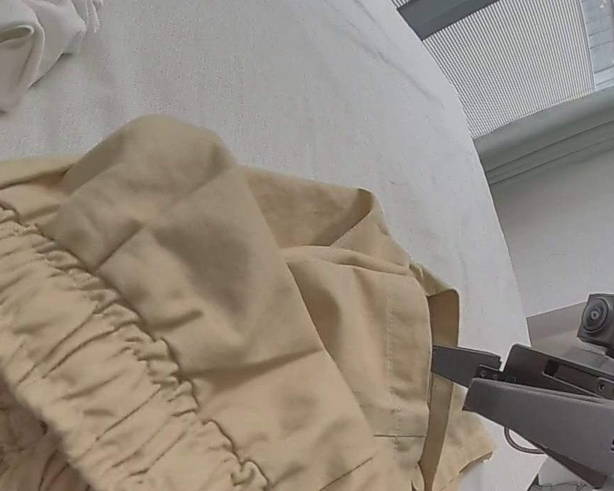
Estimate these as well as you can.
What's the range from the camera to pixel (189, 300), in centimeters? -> 8.5 cm
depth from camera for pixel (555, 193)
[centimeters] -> 180.2 cm
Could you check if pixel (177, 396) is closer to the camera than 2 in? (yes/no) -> No
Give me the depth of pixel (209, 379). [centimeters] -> 8.0 cm
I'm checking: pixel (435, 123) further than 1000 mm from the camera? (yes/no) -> No
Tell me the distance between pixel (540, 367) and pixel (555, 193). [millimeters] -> 2086 mm
